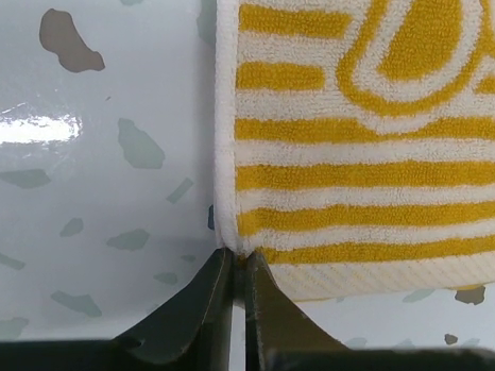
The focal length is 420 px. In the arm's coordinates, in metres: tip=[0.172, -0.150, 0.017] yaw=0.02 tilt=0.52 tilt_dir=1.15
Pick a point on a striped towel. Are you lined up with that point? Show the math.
Striped towel: at (407, 72)
Going straight down, the gripper lands at: (235, 250)
Offset right in the picture ≈ 0.059 m
Offset up in the picture ≈ 0.063 m
Picture right, in the arm's axes = (cos(yaw), sin(yaw)) = (cos(0.02), sin(0.02)) = (1.000, 0.020)
Picture up, in the arm's axes = (-sin(yaw), cos(yaw)) = (-0.020, 1.000)
Move = offset right · picture right + offset up · picture up = 0.059 · (1.000, 0.020) + 0.063 · (-0.020, 1.000) = (0.058, 0.064) m
Goal = tip + move = (0.172, -0.150) + (0.058, 0.064) = (0.230, -0.086) m
Distance to move = √(0.058² + 0.064²) = 0.086 m
Lined up (within 0.02 m)? 0.086 ≥ 0.02, so no
